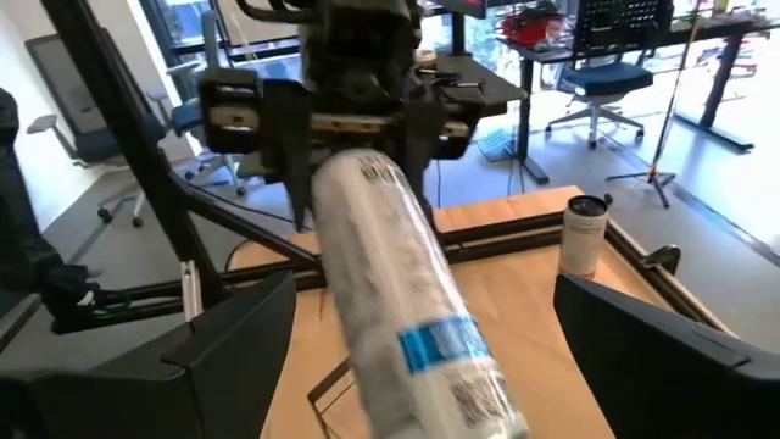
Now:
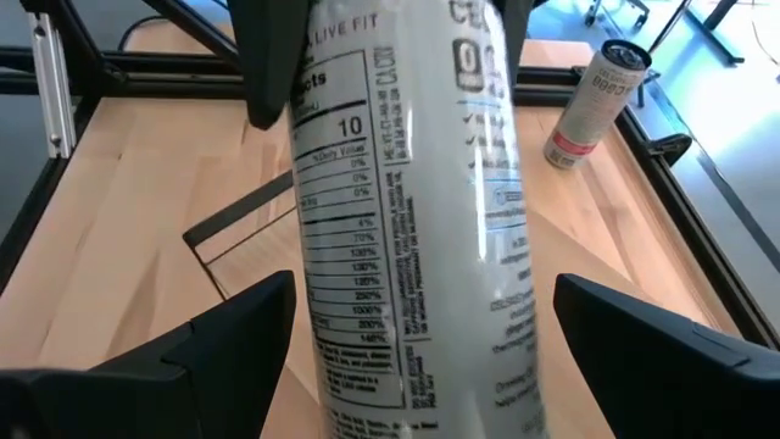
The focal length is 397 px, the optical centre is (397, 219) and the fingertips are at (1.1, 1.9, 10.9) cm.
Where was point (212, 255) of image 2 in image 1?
[324, 407]
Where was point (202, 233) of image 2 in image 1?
[319, 392]
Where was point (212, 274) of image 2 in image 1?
[324, 422]
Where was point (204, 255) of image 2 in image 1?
[319, 407]
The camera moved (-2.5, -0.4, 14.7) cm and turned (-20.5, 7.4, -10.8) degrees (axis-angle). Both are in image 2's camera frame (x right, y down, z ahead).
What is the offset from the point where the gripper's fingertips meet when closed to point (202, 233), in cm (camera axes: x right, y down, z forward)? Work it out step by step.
Same point in image 1: (319, 392)
Lens distortion: small
Without the rotation = (319, 392) rotated by (20.5, -7.4, 10.8) degrees = (255, 223)
Shift in x = 255 − 202 = 53 px
Pixels from centre = 255 − 397 = -142 px
Depth = (focal length × move right − pixels from centre × move ahead) ÷ shift = (397 × (-2.5) − (-142) × 14.7) ÷ 53 = (-992.5 − (-2087.4)) ÷ 53 = 1094.9 ÷ 53 = 20.7 cm
Right of the camera = (x − centre x) × depth ÷ focal length = (202 − 397) × 20.7 ÷ 397 = -10.2 cm
Down from the camera = (y − centre y) × depth ÷ focal length = (233 − 219) × 20.7 ÷ 397 = 0.7 cm
From the fingertips = (right, down, depth) − fingertips = (-10.2, 0.7, 20.7) − (1.1, 1.9, 10.9) = (-11.3, -1.2, 9.8) cm
Is that point where the fingertips would close? no
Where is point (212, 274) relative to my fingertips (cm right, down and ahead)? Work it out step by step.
Same point in image 1: (324, 422)
Lens distortion: small
Without the rotation = (324, 422) rotated by (20.5, -7.4, 10.8) degrees = (257, 249)
Shift in x = 257 − 212 = 45 px
Pixels from centre = 257 − 397 = -140 px
Depth = (focal length × move right − pixels from centre × move ahead) ÷ shift = (397 × (-2.5) − (-140) × 14.7) ÷ 45 = (-992.5 − (-2058)) ÷ 45 = 1065.5 ÷ 45 = 23.7 cm
Right of the camera = (x − centre x) × depth ÷ focal length = (212 − 397) × 23.7 ÷ 397 = -11.0 cm
Down from the camera = (y − centre y) × depth ÷ focal length = (274 − 219) × 23.7 ÷ 397 = 3.3 cm
From the fingertips = (right, down, depth) − fingertips = (-11.0, 3.3, 23.7) − (1.1, 1.9, 10.9) = (-12.1, 1.4, 12.8) cm
Is that point where the fingertips would close? no
